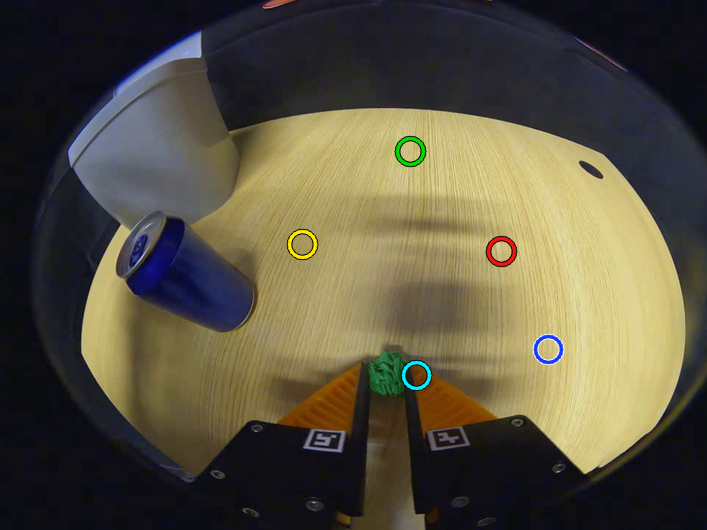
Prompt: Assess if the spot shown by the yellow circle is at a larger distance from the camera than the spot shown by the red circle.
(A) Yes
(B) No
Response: A

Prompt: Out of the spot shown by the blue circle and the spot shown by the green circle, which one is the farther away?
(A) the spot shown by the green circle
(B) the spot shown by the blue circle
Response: A

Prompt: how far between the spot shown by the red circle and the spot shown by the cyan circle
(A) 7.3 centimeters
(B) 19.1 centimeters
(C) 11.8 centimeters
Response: C

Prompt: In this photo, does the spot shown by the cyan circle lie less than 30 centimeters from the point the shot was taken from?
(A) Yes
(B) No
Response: A

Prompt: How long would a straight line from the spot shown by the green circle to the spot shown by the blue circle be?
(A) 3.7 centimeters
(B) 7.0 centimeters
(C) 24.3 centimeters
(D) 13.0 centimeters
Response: C

